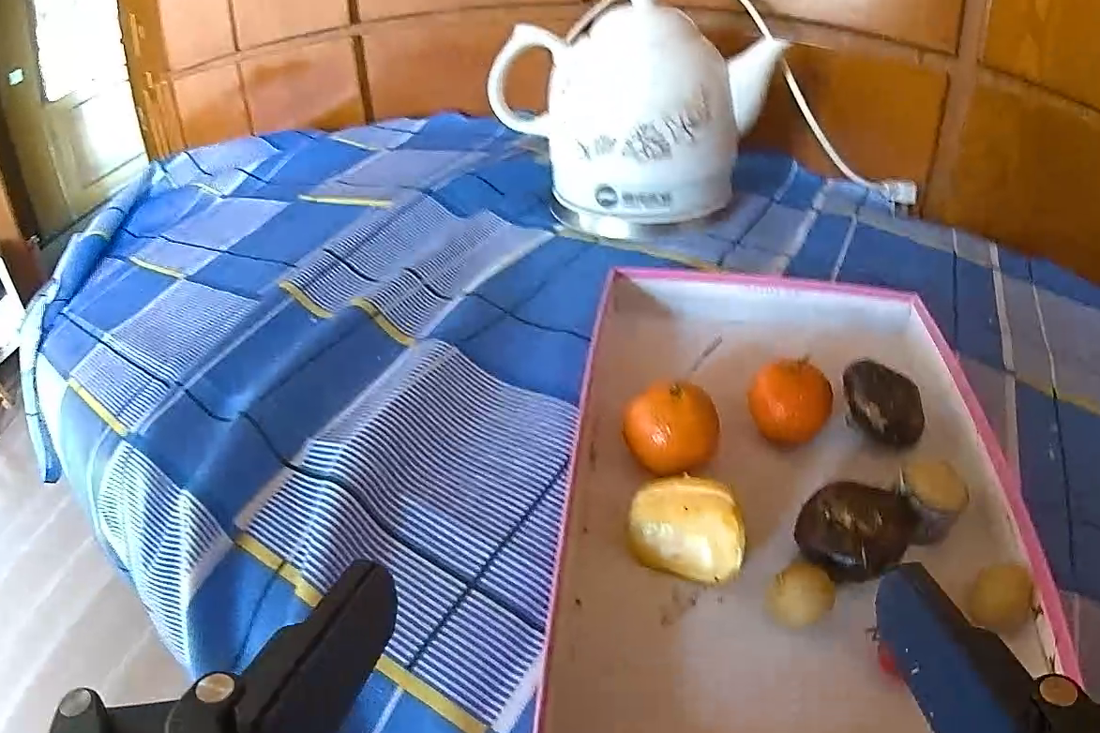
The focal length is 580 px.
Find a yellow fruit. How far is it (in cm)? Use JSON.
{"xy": [687, 527], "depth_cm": 20.5}
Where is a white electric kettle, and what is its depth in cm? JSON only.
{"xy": [640, 136], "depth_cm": 37.5}
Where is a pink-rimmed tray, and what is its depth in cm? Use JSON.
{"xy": [589, 398], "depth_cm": 25.6}
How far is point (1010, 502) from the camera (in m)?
0.209
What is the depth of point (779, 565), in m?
0.218
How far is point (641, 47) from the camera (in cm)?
35.6
